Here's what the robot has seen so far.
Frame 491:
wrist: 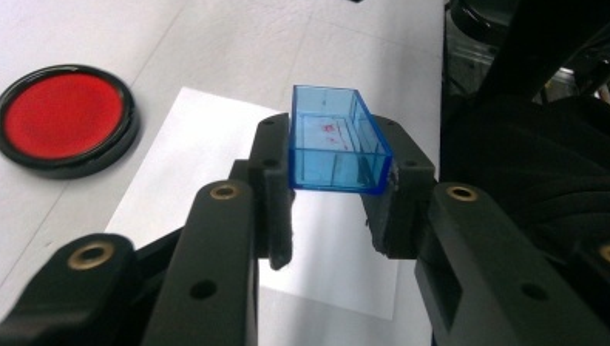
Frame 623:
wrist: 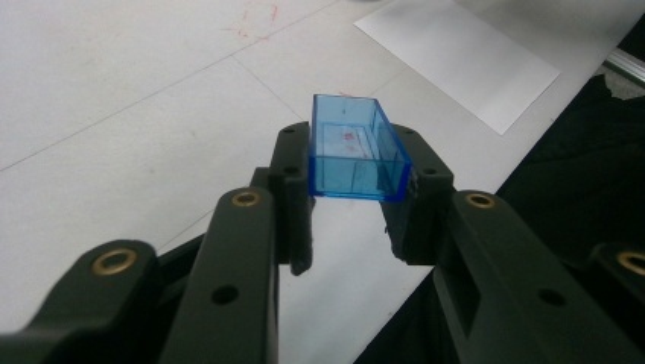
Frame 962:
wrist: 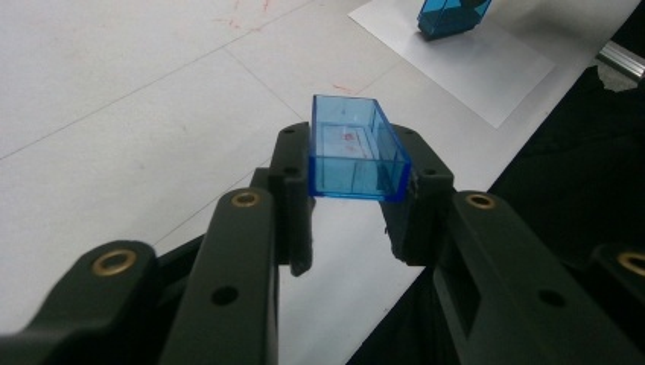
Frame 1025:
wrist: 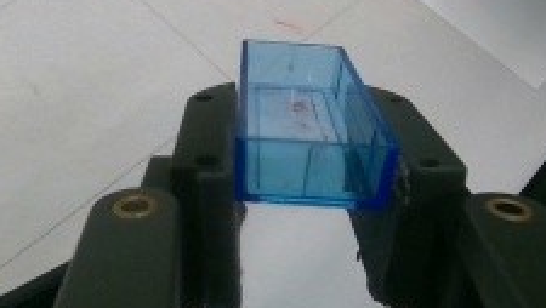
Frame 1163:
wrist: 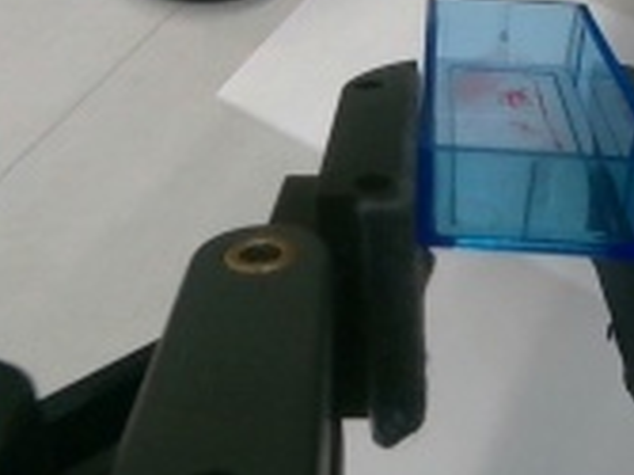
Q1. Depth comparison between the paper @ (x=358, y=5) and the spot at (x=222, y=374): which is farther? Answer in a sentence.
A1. When the paper @ (x=358, y=5) and the spot at (x=222, y=374) are compared by camera distance, the farther is the paper @ (x=358, y=5).

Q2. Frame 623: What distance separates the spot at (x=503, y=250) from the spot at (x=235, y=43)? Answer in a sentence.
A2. The Euclidean distance from the spot at (x=503, y=250) to the spot at (x=235, y=43) measures 24.1 centimetres.

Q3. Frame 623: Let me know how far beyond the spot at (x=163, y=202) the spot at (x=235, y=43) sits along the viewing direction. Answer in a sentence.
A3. Seen from the camera, the spot at (x=235, y=43) lies further off than the spot at (x=163, y=202) by about 6.6 centimetres.

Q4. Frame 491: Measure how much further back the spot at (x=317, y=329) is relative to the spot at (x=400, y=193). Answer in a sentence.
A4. The depth of the spot at (x=317, y=329) exceeds that of the spot at (x=400, y=193) by 7.1 centimetres.

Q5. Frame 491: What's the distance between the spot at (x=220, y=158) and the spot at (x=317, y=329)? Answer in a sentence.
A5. The real-world distance between the spot at (x=220, y=158) and the spot at (x=317, y=329) is approximately 10.5 centimetres.

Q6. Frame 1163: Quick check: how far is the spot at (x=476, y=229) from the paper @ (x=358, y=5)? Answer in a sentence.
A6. Going straight from the spot at (x=476, y=229) to the paper @ (x=358, y=5) covers 19.5 centimetres.

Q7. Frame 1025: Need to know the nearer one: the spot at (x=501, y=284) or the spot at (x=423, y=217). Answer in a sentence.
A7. Looking at the spot at (x=501, y=284) and the spot at (x=423, y=217), what sits nearer the lens is the spot at (x=501, y=284).

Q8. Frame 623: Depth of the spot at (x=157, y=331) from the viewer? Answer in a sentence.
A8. In camera coordinates, the spot at (x=157, y=331) has a depth of 6.1 centimetres.

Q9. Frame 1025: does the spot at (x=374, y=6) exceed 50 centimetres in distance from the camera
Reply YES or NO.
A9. NO.

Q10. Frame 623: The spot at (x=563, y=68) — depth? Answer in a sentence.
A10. The spot at (x=563, y=68) is at a depth of 28.5 centimetres.

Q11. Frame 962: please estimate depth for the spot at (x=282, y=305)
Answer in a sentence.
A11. The spot at (x=282, y=305) lies at roughly 16.3 centimetres from the camera.

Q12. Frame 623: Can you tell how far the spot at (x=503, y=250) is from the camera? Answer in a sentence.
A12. The spot at (x=503, y=250) sits 6.3 centimetres from the camera.

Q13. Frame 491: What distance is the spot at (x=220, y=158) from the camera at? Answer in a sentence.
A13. The camera is separated from the spot at (x=220, y=158) by 19.3 centimetres.

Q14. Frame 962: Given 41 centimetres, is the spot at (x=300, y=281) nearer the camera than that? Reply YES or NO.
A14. YES.

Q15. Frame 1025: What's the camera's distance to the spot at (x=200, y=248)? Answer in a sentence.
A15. The spot at (x=200, y=248) appears at a camera distance of 8.7 centimetres.

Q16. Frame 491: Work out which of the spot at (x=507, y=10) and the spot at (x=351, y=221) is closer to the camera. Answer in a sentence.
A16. Out of the spot at (x=507, y=10) and the spot at (x=351, y=221), closest to the camera is the spot at (x=351, y=221).

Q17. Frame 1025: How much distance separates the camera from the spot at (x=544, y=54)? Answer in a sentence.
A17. The picture puts the spot at (x=544, y=54) at a depth of 25.4 centimetres.

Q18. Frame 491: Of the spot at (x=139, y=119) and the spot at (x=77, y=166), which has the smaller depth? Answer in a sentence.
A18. Between the spot at (x=139, y=119) and the spot at (x=77, y=166), the lens is nearest to the spot at (x=77, y=166).

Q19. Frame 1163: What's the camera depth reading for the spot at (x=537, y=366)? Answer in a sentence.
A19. The depth of the spot at (x=537, y=366) is 20.7 centimetres.

